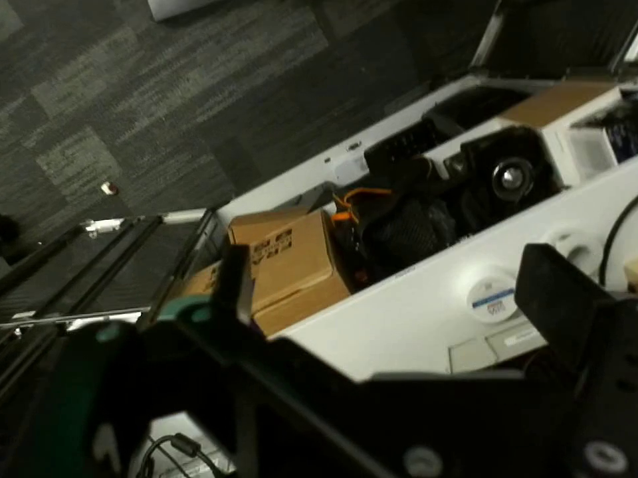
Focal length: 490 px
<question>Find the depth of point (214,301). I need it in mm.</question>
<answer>116</answer>
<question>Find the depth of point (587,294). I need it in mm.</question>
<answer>129</answer>
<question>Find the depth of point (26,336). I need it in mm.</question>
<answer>815</answer>
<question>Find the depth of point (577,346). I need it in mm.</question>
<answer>132</answer>
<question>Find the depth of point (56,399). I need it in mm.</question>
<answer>83</answer>
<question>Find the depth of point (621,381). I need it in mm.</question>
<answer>87</answer>
